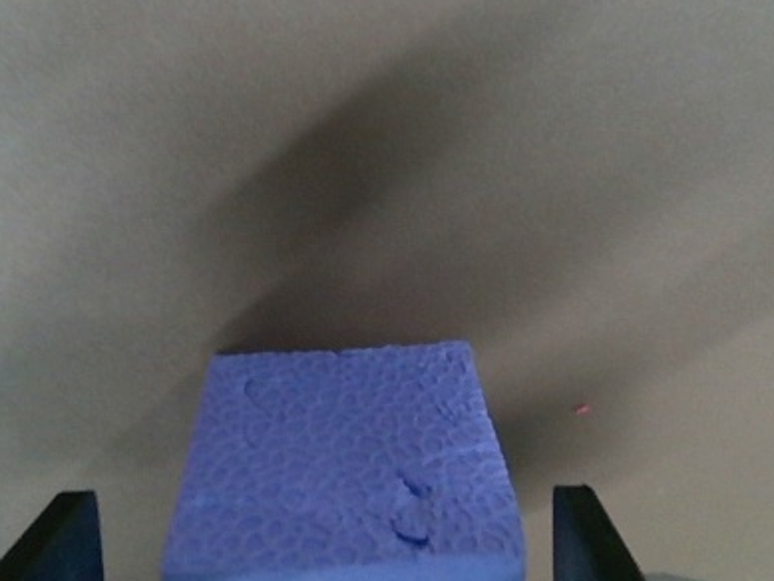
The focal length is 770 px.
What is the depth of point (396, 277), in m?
0.17
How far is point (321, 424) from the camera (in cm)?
15.4
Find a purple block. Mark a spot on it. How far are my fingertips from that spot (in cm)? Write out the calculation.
Where the fingertips would meet: at (328, 496), depth ≈ 16.4 cm
Purple block: at (345, 546), depth ≈ 12.7 cm
Ahead = object depth - fingertip depth = 12.7 - 16.4 = -3.7 cm
Right of the fingertips ≈ 0.5 cm
Down from the fingertips ≈ -0.5 cm
Straight-line distance = √(ahead² + right² + down²) = √((-3.7)² + 0.5² + (-0.5)²) = 3.8 cm
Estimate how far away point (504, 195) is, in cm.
16.2
